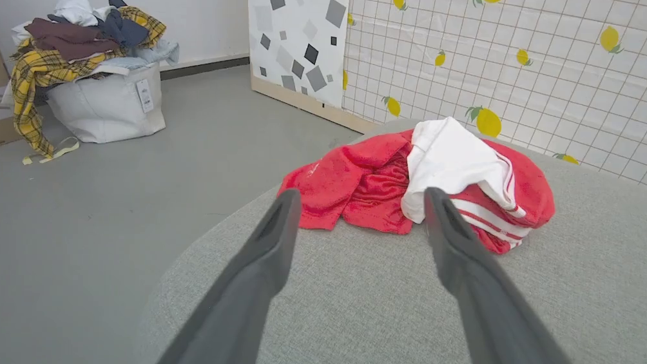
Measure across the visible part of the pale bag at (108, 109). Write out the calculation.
Physical size ≈ 22.1 cm
Edges: (101, 78), (116, 141)
Size in pixels = sqrt((116 - 101)^2 + (141 - 78)^2) = 65 px
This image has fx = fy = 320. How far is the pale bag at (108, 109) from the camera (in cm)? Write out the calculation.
Depth = focal length * physical size / size in pixels = 320 * 22.1 / 65 = 108.8 cm
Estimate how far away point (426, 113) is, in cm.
109.1
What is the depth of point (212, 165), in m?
1.034
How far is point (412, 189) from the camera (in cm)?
27.7
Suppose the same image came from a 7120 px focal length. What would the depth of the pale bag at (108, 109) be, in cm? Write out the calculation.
Depth = focal length * physical size / size in pixels = 7120 * 22.1 / 65 = 2420.8 cm
